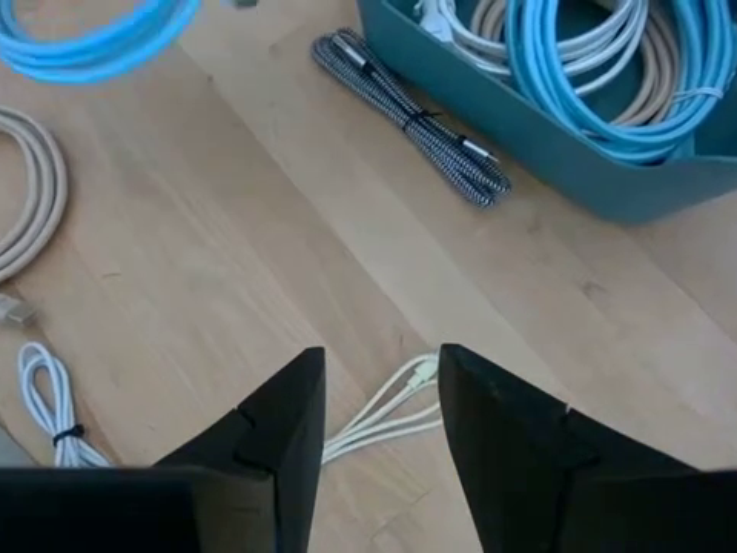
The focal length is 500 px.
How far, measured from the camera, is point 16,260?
0.993 feet

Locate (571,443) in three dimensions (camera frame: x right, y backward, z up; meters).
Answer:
(0.026, -0.065, -0.021)

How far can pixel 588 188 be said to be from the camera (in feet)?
0.942

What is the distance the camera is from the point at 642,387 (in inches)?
11.59

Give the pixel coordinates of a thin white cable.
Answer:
(384,409)

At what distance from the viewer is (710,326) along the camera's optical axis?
0.303 meters

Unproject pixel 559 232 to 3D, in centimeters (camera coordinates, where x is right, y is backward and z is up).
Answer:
(11.8, -31.7, 2.7)

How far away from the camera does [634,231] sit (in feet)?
1.041

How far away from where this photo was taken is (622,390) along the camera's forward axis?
29.4cm

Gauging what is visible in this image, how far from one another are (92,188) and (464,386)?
323 millimetres

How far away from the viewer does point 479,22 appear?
0.328 meters

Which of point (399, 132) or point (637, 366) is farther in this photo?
point (399, 132)

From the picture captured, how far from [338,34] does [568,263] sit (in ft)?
0.705

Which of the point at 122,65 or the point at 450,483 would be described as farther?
the point at 450,483

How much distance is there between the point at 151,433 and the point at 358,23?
309 mm

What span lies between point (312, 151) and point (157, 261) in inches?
4.94

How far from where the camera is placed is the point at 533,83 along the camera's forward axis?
10.88 inches

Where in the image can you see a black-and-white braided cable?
(415, 114)

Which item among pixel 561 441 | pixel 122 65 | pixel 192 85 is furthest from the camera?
pixel 192 85
